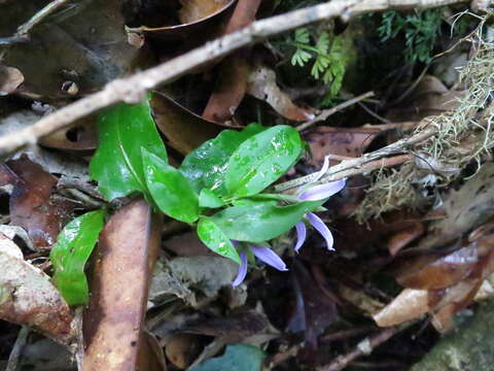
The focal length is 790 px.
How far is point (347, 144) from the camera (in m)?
0.334
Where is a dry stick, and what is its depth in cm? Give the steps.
Location: (361, 162)
Endpoints: (275, 191), (435, 131)
Apparent size = √((435 - 275)² + (191 - 131)²) = 171 px
True size ≈ 6.4 cm
Depth = focal length · true size / apparent size = 790 · 6.4 / 171 = 29.6 cm
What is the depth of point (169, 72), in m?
0.195
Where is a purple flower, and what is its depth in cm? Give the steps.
Location: (315, 197)
Endpoints: (297, 251), (328, 157)
Apparent size = √((328 - 297)² + (251 - 157)²) = 99 px
True size ≈ 3.7 cm
Depth = focal length · true size / apparent size = 790 · 3.7 / 99 = 29.5 cm
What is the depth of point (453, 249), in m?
0.353
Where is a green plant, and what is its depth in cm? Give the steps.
Location: (196, 191)
Endpoints: (62, 232), (344, 182)
Apparent size = √((344 - 62)² + (232 - 182)²) = 286 px
True size ≈ 10.5 cm
Depth = focal length · true size / apparent size = 790 · 10.5 / 286 = 29.0 cm
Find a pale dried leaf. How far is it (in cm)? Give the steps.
Location: (275, 95)
Endpoints: (251, 73), (308, 120)
Apparent size = √((308 - 251)² + (120 - 73)²) = 74 px
True size ≈ 3.1 cm
Depth = focal length · true size / apparent size = 790 · 3.1 / 74 = 33.1 cm
